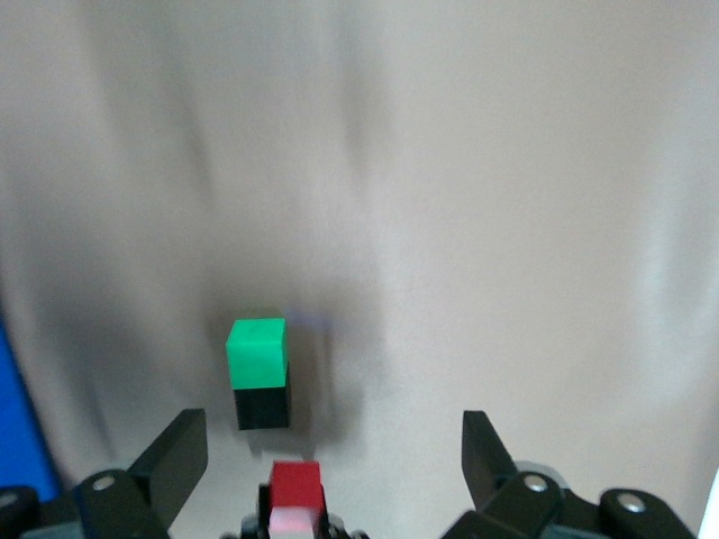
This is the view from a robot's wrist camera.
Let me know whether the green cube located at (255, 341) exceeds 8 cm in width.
no

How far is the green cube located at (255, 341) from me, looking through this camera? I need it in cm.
25.0 cm

